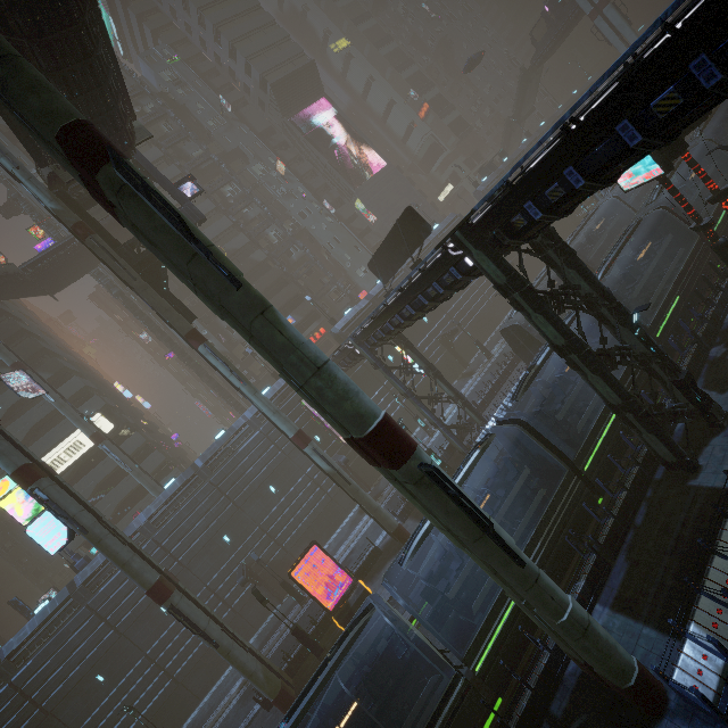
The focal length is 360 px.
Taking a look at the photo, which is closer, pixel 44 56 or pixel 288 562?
pixel 44 56

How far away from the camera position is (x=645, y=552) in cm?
1216

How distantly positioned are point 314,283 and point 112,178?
47.2 m

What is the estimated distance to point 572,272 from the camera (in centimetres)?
1344

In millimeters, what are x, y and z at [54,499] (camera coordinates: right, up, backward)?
(-15754, -6909, -18500)

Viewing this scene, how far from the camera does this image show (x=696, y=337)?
16531 mm

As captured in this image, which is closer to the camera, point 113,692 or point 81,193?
point 81,193

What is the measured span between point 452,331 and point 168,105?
50.9 m

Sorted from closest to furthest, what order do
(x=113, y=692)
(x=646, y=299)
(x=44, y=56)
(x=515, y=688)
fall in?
1. (x=515, y=688)
2. (x=44, y=56)
3. (x=646, y=299)
4. (x=113, y=692)

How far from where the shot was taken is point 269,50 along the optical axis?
174ft

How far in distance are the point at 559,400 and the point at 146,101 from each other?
64.1 m

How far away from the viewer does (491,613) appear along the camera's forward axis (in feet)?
40.9

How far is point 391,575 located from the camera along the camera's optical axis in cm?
2227

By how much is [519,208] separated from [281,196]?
4960 cm

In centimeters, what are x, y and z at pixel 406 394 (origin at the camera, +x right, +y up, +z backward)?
(296, -209, -2525)

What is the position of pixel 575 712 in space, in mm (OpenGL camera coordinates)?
(6001, -9915, -10352)

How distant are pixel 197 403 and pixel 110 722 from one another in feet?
191

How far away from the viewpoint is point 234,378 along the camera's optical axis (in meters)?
22.5

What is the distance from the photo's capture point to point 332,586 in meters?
26.9

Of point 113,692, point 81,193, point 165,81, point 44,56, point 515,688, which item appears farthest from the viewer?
point 165,81

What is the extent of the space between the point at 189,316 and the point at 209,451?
1511 centimetres

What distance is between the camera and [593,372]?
41.7 feet

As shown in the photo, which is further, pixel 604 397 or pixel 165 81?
pixel 165 81
